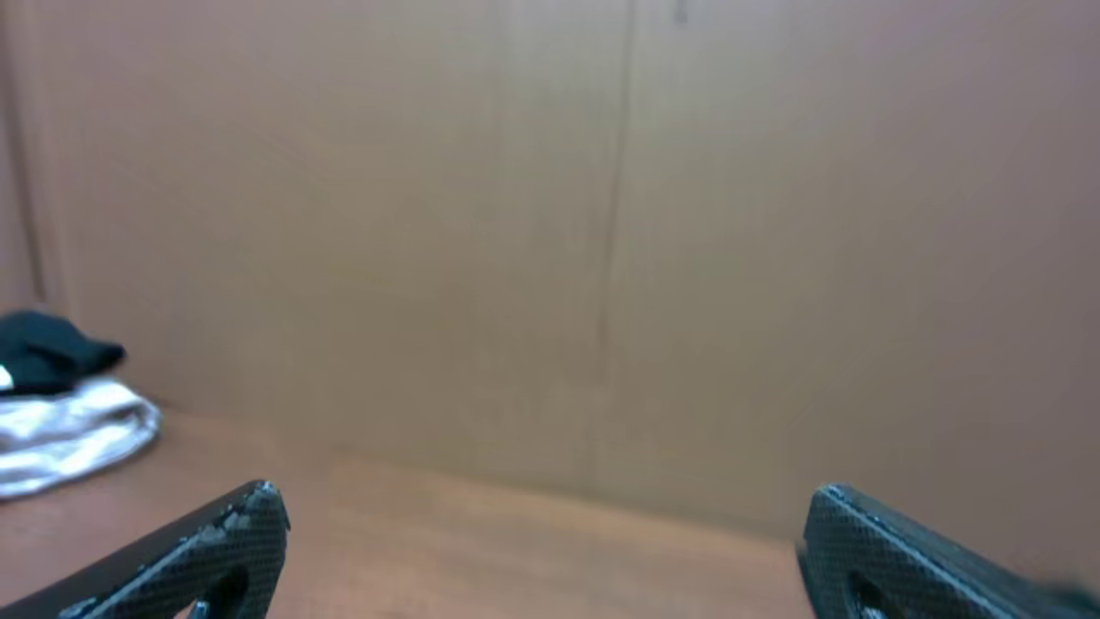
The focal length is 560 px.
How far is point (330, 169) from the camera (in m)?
0.674
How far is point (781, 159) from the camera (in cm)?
54.9
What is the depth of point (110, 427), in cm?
63.6
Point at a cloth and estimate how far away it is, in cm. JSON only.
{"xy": [71, 432], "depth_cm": 60.5}
